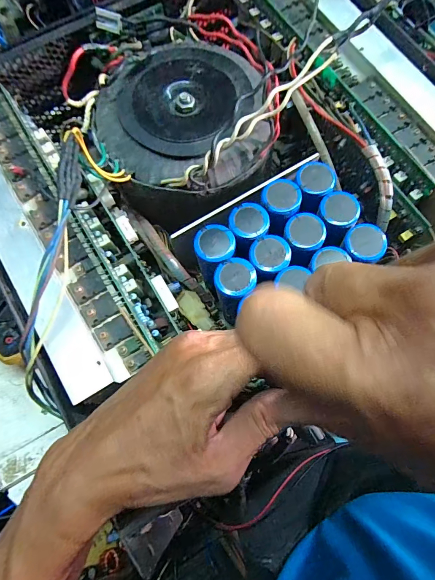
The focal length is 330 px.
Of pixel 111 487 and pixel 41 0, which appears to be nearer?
pixel 111 487

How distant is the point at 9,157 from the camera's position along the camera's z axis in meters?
0.345

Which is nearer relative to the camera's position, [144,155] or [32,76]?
[144,155]

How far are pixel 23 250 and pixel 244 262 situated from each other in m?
0.185

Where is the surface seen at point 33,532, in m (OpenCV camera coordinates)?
(-0.097, 0.133, 0.176)

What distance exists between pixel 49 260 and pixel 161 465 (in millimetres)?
158

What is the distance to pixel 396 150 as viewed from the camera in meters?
0.309

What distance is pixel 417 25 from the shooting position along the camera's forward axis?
48.2 centimetres

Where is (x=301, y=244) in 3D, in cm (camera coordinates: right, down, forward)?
(7.3, -3.5, 27.9)

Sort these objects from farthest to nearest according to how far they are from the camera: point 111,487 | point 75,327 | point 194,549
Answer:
point 194,549
point 75,327
point 111,487

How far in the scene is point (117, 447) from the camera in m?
0.171

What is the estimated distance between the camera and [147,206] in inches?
15.19

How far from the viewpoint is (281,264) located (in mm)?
275

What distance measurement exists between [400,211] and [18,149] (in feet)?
1.177

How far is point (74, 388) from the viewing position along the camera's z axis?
0.254 metres

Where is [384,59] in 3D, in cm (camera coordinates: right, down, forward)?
(16.9, -22.3, 34.5)

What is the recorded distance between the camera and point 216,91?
0.350m

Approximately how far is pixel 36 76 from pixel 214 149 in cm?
23.0

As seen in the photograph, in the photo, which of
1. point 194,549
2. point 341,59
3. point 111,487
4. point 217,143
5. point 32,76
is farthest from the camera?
point 194,549

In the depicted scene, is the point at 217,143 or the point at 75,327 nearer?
the point at 75,327

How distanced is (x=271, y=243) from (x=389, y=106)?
0.187 m

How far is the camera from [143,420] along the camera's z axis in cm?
17.2

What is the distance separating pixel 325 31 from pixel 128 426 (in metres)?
0.421
